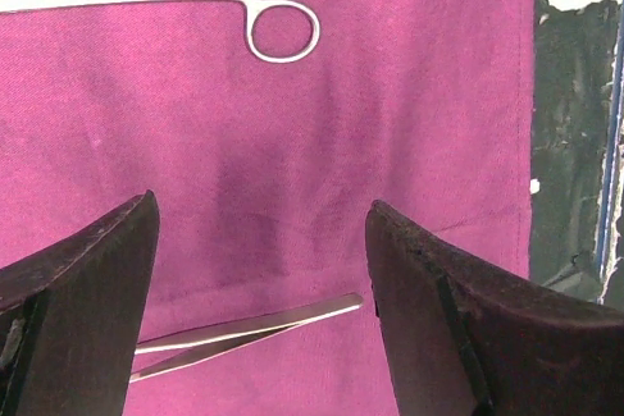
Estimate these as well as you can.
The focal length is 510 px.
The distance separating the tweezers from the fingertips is 108 millimeters.
